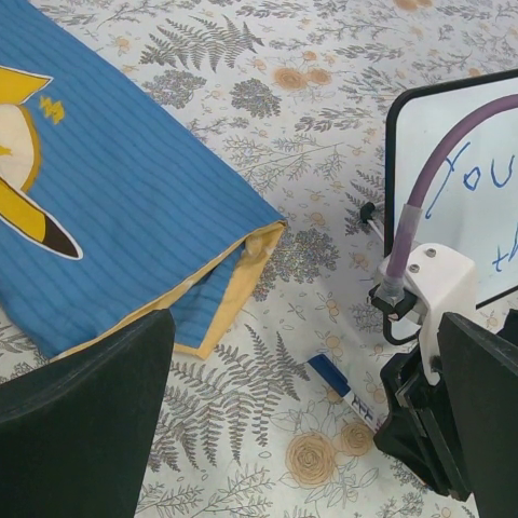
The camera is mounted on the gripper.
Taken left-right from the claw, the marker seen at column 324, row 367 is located 1.0 cm to the right.
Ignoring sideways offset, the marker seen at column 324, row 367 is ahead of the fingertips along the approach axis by 10.2 cm.
